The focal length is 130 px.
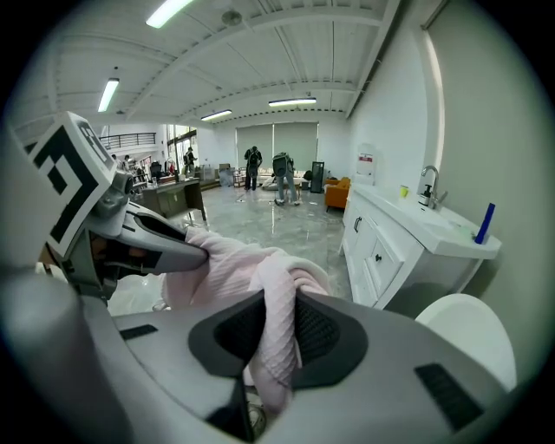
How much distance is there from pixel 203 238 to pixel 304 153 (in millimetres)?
5251

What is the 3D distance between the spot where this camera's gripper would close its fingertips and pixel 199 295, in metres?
0.084

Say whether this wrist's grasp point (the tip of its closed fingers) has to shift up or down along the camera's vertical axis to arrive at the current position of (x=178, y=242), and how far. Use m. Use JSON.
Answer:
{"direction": "up", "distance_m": 0.038}

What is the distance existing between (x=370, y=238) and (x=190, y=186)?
268.5 cm

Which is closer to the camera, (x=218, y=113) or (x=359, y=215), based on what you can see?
(x=359, y=215)

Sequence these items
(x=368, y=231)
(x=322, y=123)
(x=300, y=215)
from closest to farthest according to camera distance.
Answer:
(x=368, y=231), (x=300, y=215), (x=322, y=123)

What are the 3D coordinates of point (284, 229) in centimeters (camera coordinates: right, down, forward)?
(7.8, 3.4, 198.1)

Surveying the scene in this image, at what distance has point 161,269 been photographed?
3.49 inches

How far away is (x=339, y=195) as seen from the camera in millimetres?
2475

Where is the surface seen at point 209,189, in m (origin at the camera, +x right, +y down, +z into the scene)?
(-3.009, -1.615, 5.103)

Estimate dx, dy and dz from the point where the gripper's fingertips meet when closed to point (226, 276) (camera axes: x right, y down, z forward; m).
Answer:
(-0.050, 0.000, 0.024)

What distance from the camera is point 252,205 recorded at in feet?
9.826

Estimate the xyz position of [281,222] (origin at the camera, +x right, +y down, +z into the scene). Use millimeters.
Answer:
(28, -79, 2211)

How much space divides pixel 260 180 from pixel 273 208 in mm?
3051

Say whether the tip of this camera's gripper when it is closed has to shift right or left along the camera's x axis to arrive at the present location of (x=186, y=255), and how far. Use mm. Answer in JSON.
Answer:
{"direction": "left", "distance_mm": 84}

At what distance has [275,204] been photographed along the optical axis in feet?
10.280

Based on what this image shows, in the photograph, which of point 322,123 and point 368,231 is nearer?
point 368,231

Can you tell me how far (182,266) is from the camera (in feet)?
0.356

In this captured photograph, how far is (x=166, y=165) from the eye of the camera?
504.1cm

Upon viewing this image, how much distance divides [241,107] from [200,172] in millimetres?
3192

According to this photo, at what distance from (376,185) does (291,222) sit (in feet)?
4.729

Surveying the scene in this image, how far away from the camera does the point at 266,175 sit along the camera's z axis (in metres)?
5.244

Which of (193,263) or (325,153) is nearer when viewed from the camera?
(193,263)

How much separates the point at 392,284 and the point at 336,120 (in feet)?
16.892

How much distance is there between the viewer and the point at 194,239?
0.447 ft

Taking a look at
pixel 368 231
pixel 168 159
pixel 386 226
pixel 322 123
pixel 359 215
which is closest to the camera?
pixel 386 226

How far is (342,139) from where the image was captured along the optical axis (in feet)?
12.195
